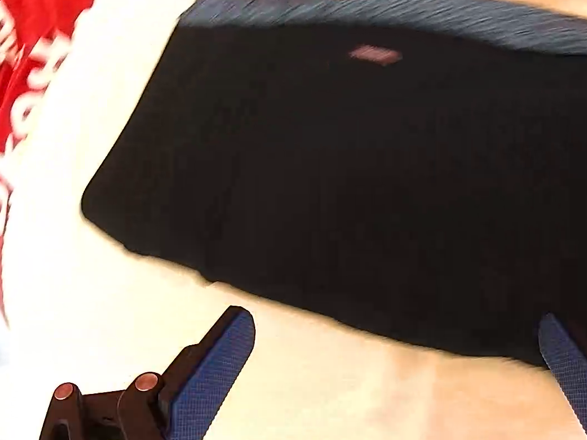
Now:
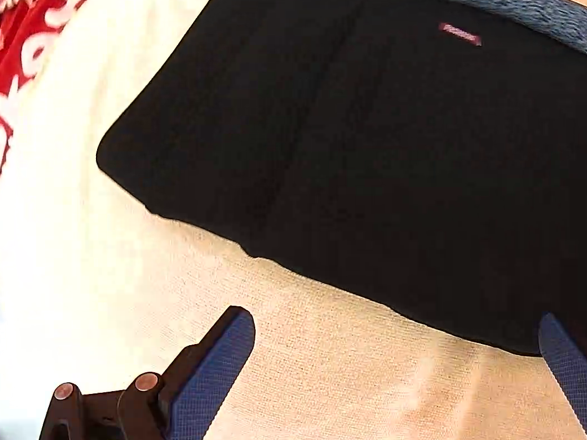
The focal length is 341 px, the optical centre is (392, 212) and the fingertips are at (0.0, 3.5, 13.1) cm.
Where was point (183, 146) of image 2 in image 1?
[149, 188]
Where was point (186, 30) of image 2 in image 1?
[146, 84]
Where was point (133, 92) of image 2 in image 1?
[108, 145]
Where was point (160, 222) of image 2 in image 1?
[138, 260]
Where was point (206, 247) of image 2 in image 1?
[176, 279]
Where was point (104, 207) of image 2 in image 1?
[91, 251]
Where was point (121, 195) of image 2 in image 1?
[104, 239]
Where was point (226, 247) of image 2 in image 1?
[192, 278]
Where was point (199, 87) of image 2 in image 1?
[159, 137]
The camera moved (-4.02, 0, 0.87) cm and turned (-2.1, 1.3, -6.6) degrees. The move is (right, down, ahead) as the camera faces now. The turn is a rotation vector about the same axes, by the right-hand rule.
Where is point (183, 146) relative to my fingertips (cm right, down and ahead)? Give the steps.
Match in image 1: (149, 188)
Lens distortion: too large to triangulate
Depth by eye ≈ 17.2 cm
Right of the camera ≈ -12.3 cm
Down from the camera ≈ -3.9 cm
From the fingertips = (right, down, depth) - fingertips = (-12.3, -3.9, 17.2) - (0.0, 3.5, 13.1) = (-12.3, -7.4, 4.1) cm
If I closed now, would that point be between the fingertips? no
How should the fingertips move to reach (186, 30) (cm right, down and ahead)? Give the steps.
Match in image 1: (146, 84)
Lens distortion: too large to triangulate
Depth by eye ≈ 20.0 cm
Right of the camera ≈ -15.9 cm
Down from the camera ≈ -14.0 cm
From the fingertips = (right, down, depth) - fingertips = (-15.9, -14.0, 20.0) - (0.0, 3.5, 13.1) = (-15.9, -17.5, 6.9) cm
If I closed now, would that point be between the fingertips? no
